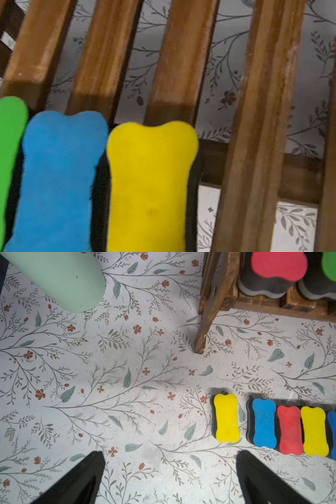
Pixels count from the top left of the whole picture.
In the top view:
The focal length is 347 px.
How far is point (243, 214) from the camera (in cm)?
14.4
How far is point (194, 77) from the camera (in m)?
0.165
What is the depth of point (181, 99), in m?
0.163
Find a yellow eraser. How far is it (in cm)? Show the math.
Pixel: (149, 221)
Edges: (108, 222), (195, 222)
Size in pixels = 195 - 108 = 87 px
Real size ~ 3.3 cm
Depth = focal length * real size / size in pixels = 347 * 3.3 / 87 = 13.2 cm
